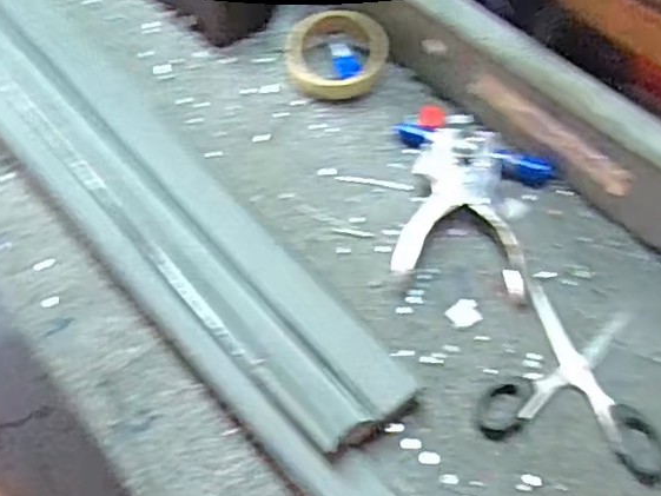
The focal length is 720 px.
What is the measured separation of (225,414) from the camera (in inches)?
19.54

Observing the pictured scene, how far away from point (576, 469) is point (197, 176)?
36.3 centimetres

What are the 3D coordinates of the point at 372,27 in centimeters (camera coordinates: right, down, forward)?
(3.9, -20.0, 65.6)

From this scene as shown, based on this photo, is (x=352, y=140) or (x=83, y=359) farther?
(x=352, y=140)

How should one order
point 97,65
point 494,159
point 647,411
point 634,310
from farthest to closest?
1. point 97,65
2. point 494,159
3. point 634,310
4. point 647,411

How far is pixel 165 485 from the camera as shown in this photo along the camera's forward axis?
47.4cm

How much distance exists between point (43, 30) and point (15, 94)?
9.7 cm

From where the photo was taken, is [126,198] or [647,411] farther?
[126,198]

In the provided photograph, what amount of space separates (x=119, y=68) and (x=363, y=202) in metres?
0.271

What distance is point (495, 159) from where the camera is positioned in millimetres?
603

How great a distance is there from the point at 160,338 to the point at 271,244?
0.111 m

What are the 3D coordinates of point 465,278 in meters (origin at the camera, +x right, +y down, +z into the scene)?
(0.106, 0.024, 0.563)

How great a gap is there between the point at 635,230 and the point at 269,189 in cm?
29.8

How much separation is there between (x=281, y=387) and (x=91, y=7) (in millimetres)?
472

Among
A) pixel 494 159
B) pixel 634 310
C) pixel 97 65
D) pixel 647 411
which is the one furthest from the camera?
pixel 97 65

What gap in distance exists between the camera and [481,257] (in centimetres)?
57.2

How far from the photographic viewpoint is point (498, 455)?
19.03 inches

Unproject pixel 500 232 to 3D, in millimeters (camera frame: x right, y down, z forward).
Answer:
(132, -12, 563)

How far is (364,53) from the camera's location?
666mm

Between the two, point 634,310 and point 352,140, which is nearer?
point 634,310

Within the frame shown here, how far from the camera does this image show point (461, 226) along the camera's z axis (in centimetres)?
58.8

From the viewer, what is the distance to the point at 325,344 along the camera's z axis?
50.8 cm

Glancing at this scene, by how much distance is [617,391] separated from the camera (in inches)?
19.78
